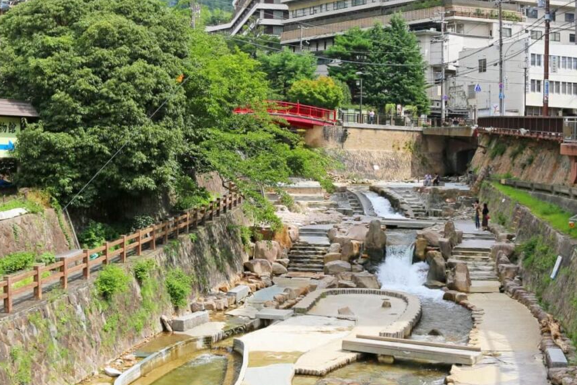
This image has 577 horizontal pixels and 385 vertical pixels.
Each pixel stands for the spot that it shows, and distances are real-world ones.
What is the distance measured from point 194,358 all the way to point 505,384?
8.93m

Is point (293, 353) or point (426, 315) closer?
point (293, 353)

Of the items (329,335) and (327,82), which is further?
(327,82)

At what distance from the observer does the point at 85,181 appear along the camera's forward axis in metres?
26.1

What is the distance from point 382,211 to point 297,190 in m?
7.34

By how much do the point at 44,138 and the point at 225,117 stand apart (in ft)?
27.5

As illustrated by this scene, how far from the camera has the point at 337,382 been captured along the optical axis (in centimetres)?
1988

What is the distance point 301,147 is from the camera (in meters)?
34.6

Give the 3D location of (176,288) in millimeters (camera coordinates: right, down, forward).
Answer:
(-3861, 3283, 26223)

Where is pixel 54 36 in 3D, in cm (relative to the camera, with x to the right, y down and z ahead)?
(-861, -573, 2766)

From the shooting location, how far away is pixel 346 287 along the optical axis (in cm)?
3145

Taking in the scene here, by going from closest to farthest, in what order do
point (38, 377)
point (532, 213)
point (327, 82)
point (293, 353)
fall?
point (38, 377) < point (293, 353) < point (532, 213) < point (327, 82)

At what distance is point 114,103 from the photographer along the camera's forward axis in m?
25.7

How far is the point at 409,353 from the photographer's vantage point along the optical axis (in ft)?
71.6

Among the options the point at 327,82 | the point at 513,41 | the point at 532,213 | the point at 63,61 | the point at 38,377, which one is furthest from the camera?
the point at 513,41

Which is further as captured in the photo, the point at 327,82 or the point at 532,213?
the point at 327,82

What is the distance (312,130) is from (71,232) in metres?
38.2

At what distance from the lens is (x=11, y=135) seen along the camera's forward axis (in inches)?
1004

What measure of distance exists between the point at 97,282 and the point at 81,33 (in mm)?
10218

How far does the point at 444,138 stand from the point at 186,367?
5052 centimetres

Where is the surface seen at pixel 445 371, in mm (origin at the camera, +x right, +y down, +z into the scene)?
(4300, 4909, 21090)

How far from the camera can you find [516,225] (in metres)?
37.4

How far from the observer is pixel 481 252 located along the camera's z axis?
115ft
